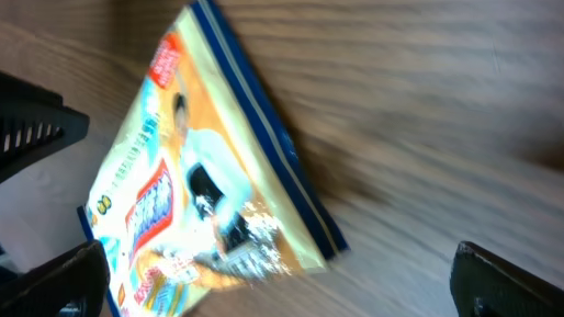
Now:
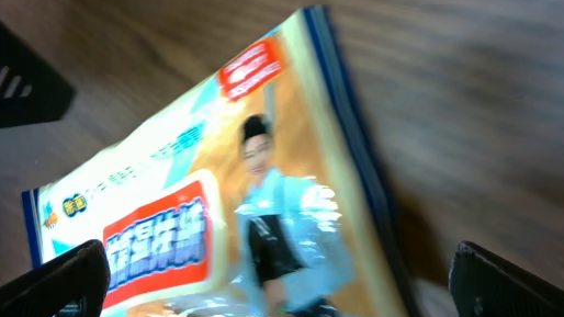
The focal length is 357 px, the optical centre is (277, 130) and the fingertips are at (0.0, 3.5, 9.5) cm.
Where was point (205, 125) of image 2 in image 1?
[154, 113]
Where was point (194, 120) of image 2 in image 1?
[147, 112]
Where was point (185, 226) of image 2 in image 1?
[160, 193]
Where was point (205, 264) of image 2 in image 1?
[171, 214]
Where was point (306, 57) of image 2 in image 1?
[198, 39]
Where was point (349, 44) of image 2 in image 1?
[232, 17]
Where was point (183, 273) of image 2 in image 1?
[159, 225]
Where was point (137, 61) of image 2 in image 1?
[119, 82]
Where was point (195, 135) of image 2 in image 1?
[151, 123]
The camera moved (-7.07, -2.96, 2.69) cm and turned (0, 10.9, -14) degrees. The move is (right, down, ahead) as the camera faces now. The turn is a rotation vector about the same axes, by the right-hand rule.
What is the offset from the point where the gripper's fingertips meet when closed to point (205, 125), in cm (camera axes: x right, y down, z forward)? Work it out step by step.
Same point in image 1: (154, 113)
Lens distortion: small
With the camera's turn undone = (154, 113) rotated by (0, -10.9, 14) degrees = (81, 71)
Disparity in x = 81 - 205 = -124 px
Pixels from centre = 81 - 277 = -196 px
Depth = (focal length * move right - pixels from centre * move ahead) / disparity = (357 * (-7.07) - (-196) * 2.69) / (-124) = (-2523.99 - (-527.24)) / (-124) = -1996.75 / (-124) = 16.1 cm
Right of the camera = (x - centre x) * depth / focal length = (205 - 277) * 16.1 / 357 = -3.2 cm
Down from the camera = (y - centre y) * depth / focal length = (125 - 130) * 16.1 / 357 = -0.2 cm
From the fingertips = (right, down, depth) - fingertips = (-3.2, -0.2, 16.1) - (0.0, 3.5, 9.5) = (-3.2, -3.7, 6.6) cm
Between the fingers? no
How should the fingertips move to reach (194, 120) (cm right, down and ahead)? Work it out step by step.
Same point in image 1: (147, 112)
Lens distortion: small
With the camera's turn undone = (147, 112) rotated by (0, -10.9, 14) degrees = (73, 68)
Disparity in x = 73 - 194 = -121 px
Pixels from centre = 73 - 277 = -204 px
Depth = (focal length * move right - pixels from centre * move ahead) / disparity = (357 * (-7.07) - (-204) * 2.69) / (-121) = (-2523.99 - (-548.76)) / (-121) = -1975.23 / (-121) = 16.3 cm
Right of the camera = (x - centre x) * depth / focal length = (194 - 277) * 16.3 / 357 = -3.8 cm
Down from the camera = (y - centre y) * depth / focal length = (120 - 130) * 16.3 / 357 = -0.5 cm
From the fingertips = (right, down, depth) - fingertips = (-3.8, -0.5, 16.3) - (0.0, 3.5, 9.5) = (-3.8, -4.0, 6.8) cm
Between the fingers? no
